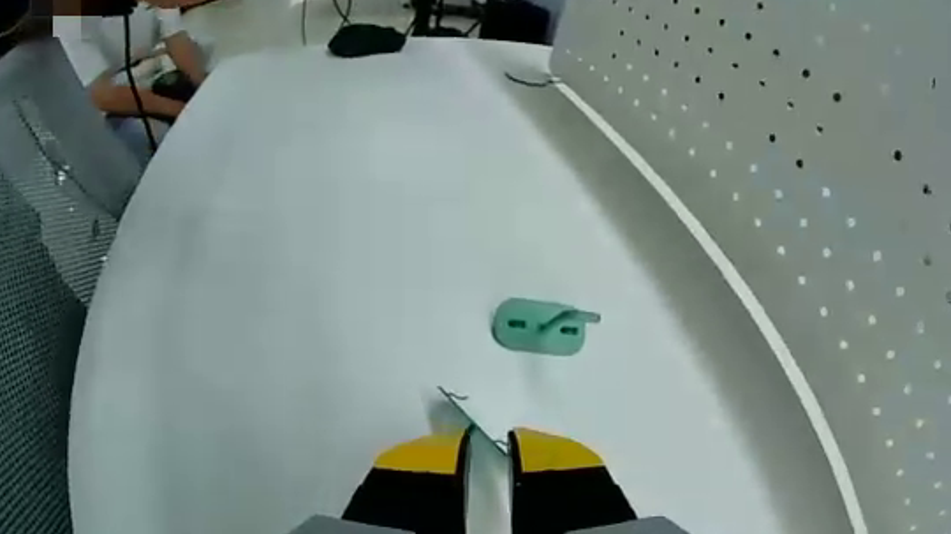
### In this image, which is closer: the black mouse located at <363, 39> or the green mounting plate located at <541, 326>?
The green mounting plate

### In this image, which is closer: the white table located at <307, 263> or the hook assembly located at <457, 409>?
The hook assembly

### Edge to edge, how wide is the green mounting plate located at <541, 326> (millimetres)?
25 mm

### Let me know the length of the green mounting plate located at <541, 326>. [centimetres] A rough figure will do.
5 cm

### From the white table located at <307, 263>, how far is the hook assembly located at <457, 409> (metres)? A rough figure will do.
0.11 m

